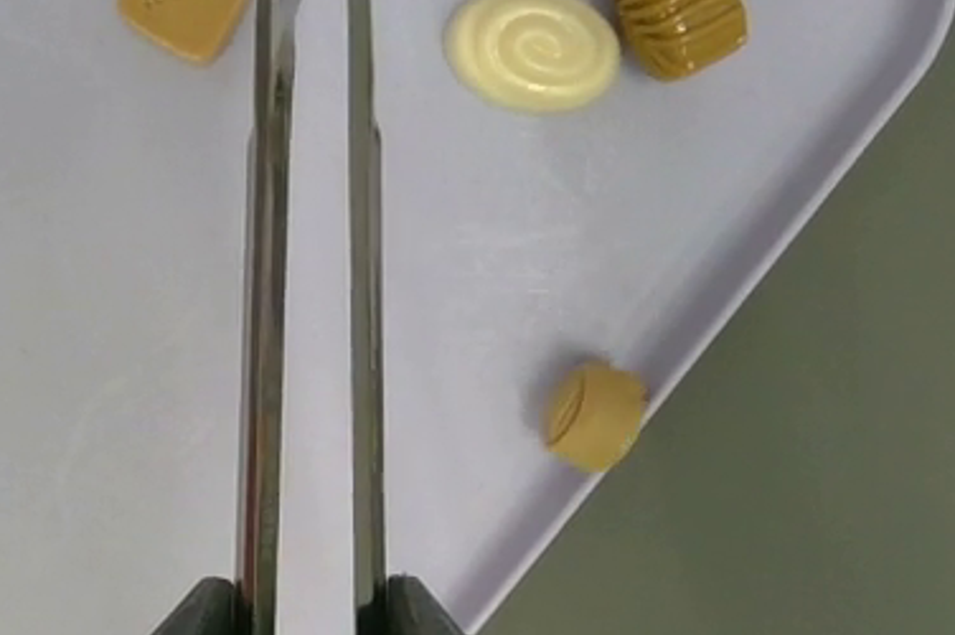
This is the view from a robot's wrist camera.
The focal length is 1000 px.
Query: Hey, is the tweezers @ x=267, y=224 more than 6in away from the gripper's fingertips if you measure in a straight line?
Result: no
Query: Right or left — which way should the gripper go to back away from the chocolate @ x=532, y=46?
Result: left
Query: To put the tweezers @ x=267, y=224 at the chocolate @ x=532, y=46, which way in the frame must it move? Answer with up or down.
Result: up
